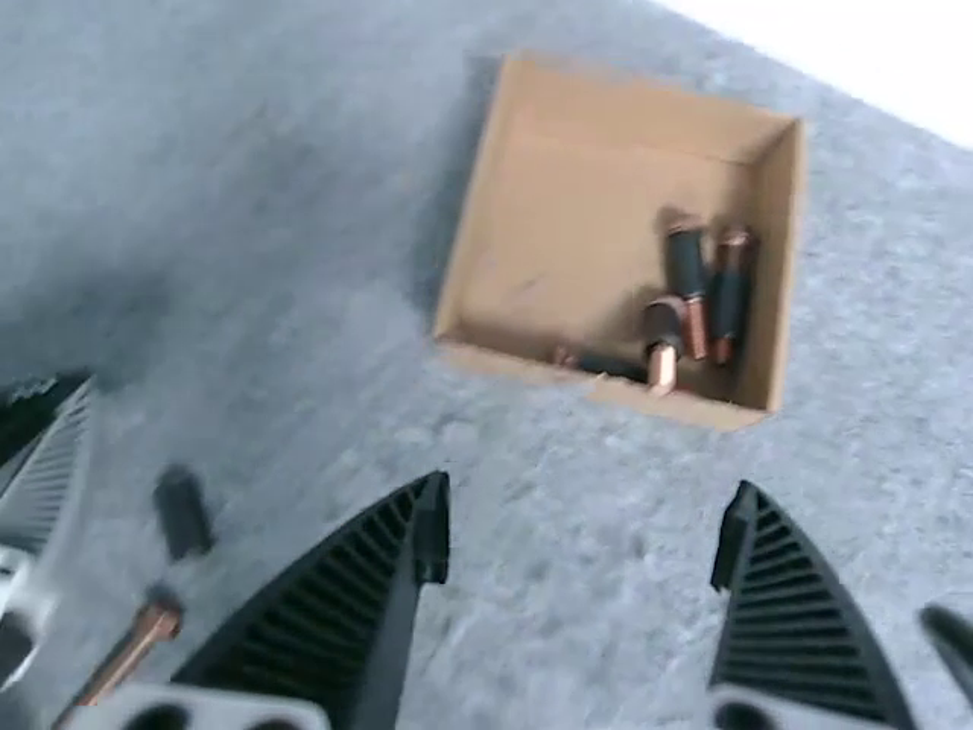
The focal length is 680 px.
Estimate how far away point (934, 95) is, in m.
0.375
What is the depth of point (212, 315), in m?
0.342
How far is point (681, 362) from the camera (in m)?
0.344
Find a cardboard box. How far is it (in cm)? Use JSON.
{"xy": [578, 198], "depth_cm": 36.7}
